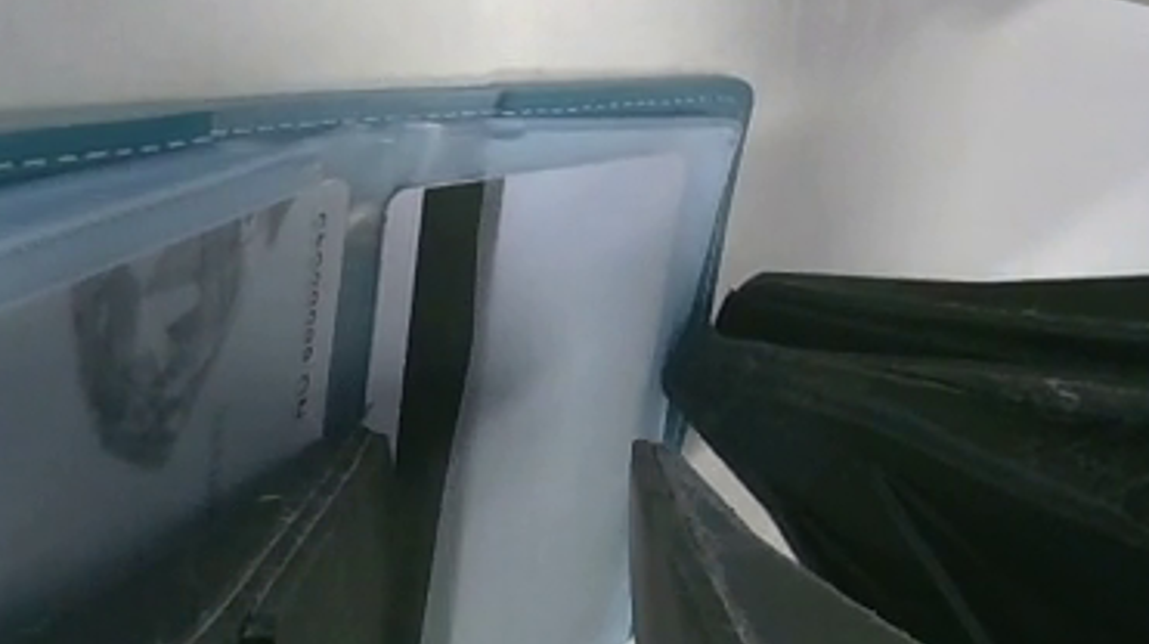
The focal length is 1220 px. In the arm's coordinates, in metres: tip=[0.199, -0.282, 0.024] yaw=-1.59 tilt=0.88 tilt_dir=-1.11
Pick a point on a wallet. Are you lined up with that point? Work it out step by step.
Wallet: pixel (521, 233)
Where the gripper would land if lowered vertically: (426, 397)
Error right in the image: about 0.018 m
Error up in the image: about 0.017 m
Image right, in the arm's axes = (cos(yaw), sin(yaw)) = (cos(-1.59), sin(-1.59)) = (-0.019, -1.000)
Image up, in the arm's axes = (-sin(yaw), cos(yaw)) = (1.000, -0.019)
Move = error right * image right + error up * image up = 0.018 * (-0.019, -1.000) + 0.017 * (1.000, -0.019) = (0.017, -0.018) m
New position = tip + move = (0.199, -0.282) + (0.017, -0.018) = (0.216, -0.300) m
Distance to move = sqrt(0.017^2 + (-0.018)^2) = 0.025 m
Lined up (within 0.02 m)? 0.025 >= 0.02, so no
